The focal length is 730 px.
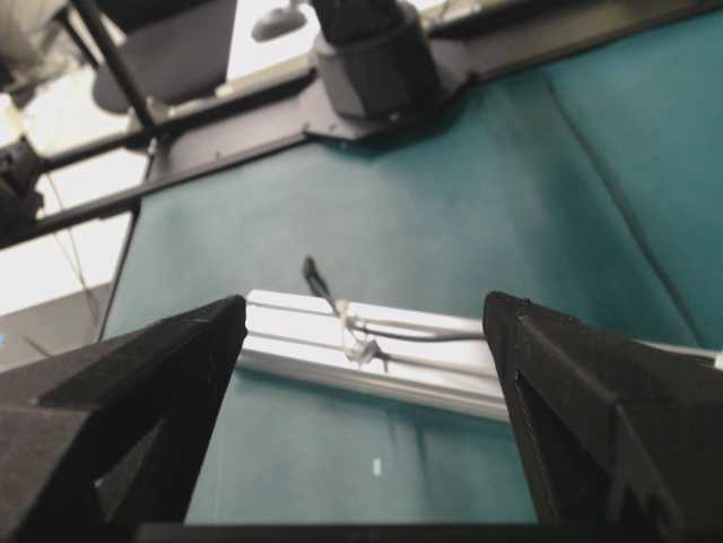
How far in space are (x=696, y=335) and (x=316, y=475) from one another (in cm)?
26.4

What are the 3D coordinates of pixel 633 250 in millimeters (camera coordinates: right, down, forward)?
(205, -24, 546)

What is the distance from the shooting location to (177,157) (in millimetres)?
904

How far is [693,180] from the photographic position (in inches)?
22.95

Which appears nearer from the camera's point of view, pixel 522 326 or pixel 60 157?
pixel 522 326

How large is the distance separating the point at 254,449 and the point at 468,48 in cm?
56.4

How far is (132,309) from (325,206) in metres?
0.208

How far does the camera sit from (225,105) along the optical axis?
947 millimetres

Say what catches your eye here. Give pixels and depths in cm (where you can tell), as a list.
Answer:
- ring [359,341]
- plug [311,273]: 64.5 cm

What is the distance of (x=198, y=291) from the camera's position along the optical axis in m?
0.682

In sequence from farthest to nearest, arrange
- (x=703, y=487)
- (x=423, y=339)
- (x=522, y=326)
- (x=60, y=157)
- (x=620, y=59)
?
(x=60, y=157) → (x=620, y=59) → (x=423, y=339) → (x=522, y=326) → (x=703, y=487)

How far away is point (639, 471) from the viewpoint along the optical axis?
0.079 m

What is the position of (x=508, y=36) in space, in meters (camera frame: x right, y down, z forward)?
(0.176, -0.287, 0.857)

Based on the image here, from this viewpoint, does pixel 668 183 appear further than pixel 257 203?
No

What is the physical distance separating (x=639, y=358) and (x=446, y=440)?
1.257 feet

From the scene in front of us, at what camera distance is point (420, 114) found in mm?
752

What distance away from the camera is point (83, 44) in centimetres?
216.9

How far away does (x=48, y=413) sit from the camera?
0.273 feet
